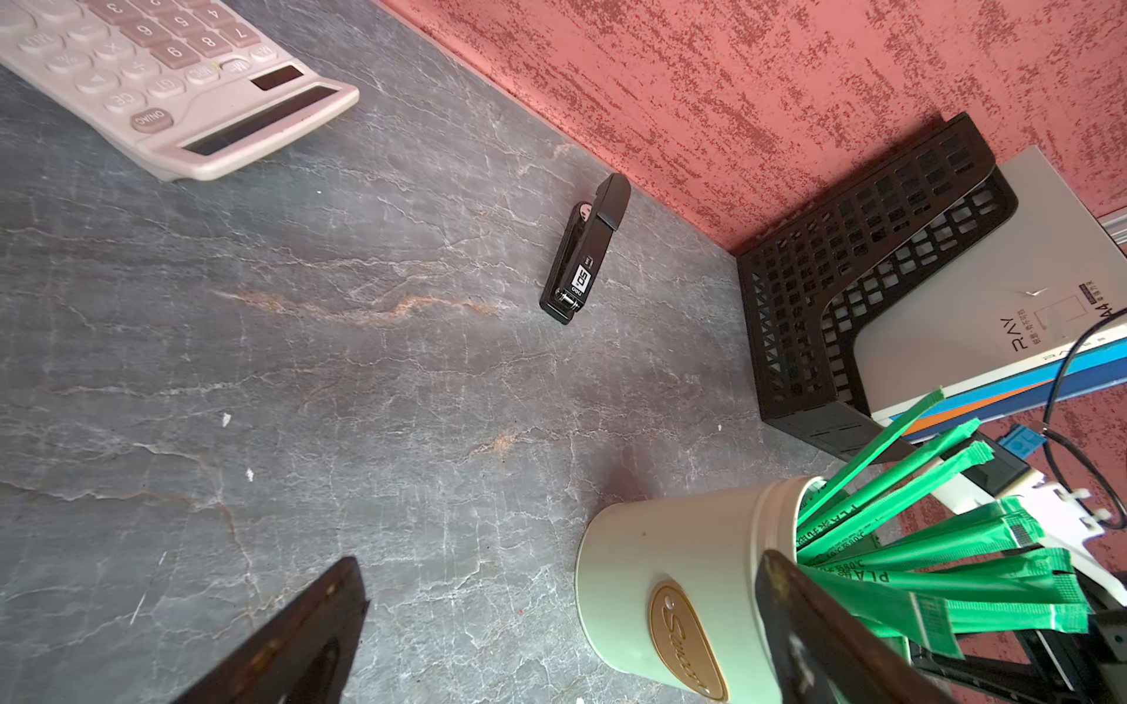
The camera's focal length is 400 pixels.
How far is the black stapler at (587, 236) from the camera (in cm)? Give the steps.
Actual size ≈ 14.9 cm
Endpoints: (552, 317), (615, 173)
Apparent size = sqrt((615 - 552)^2 + (317 - 173)^2) = 157 px
Distance = focal length * actual size / apparent size = 400 * 14.9 / 157 = 38.0 cm
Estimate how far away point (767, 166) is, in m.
0.52
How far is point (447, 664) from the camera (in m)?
0.22
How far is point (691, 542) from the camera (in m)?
0.22
